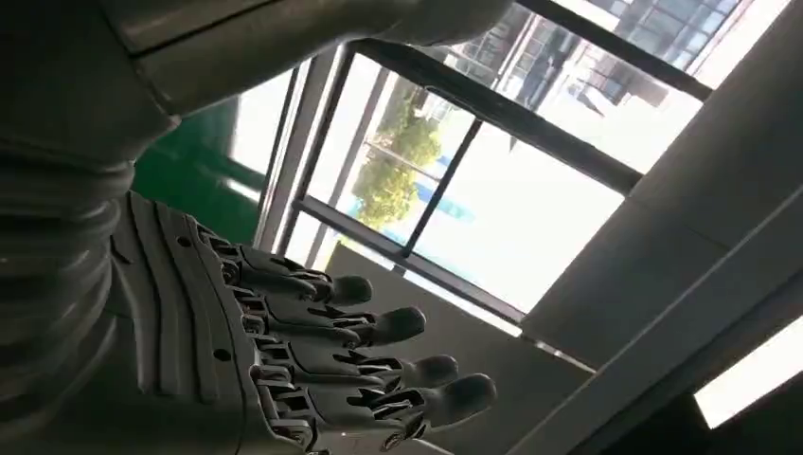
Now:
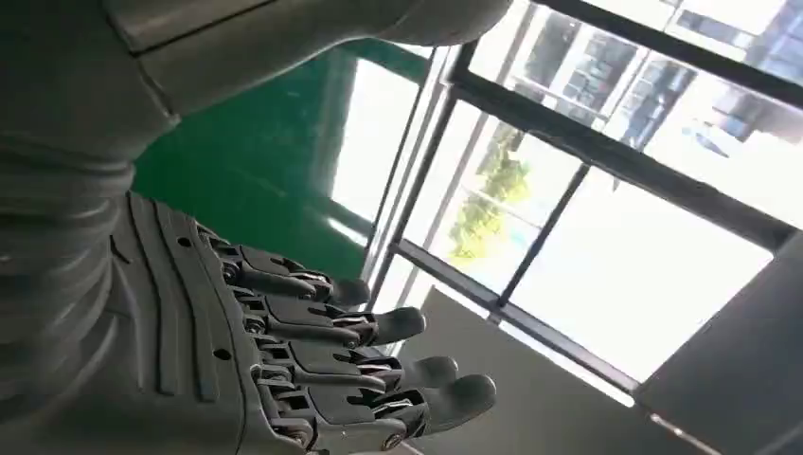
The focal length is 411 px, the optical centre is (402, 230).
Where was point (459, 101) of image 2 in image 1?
[358, 55]
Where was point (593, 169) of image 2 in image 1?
[486, 125]
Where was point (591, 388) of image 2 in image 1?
[486, 323]
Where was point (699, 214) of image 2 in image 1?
[571, 164]
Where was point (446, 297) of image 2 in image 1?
[352, 251]
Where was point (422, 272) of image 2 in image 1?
[330, 229]
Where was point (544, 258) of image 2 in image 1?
[445, 211]
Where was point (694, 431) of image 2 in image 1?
[569, 351]
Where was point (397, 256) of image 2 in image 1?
[302, 213]
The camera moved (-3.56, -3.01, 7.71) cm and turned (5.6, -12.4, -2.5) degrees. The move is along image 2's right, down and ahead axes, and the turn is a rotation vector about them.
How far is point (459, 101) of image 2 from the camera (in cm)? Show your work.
Match in image 1: (358, 55)
Lens distortion: small
Without the rotation = (358, 55) rotated by (-5.6, 12.4, 2.5) degrees = (454, 101)
Shift in x = 454 - 459 = -5 px, too small to triangulate
Estimated depth ≈ 301.2 cm
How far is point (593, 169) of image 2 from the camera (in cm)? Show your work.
Match in image 1: (486, 125)
Lens distortion: small
Without the rotation = (486, 125) rotated by (-5.6, 12.4, 2.5) degrees = (586, 167)
Shift in x = 586 - 593 = -7 px, too small to triangulate
Estimated depth ≈ 278.8 cm
